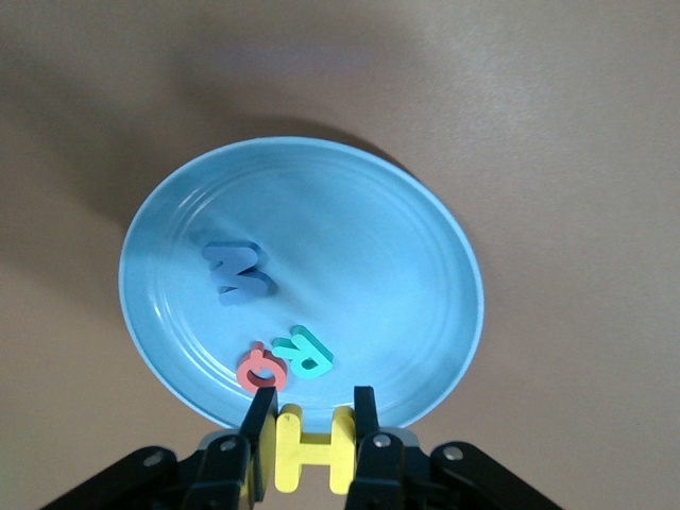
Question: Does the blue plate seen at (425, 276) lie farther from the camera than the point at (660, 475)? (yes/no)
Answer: no

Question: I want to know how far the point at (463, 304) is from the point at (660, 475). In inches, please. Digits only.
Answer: 8.6

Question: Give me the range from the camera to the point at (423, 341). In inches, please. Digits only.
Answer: 9.7

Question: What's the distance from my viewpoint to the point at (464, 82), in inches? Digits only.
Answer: 7.4

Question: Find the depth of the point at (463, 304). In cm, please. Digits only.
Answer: 22.2

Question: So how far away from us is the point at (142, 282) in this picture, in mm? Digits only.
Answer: 226

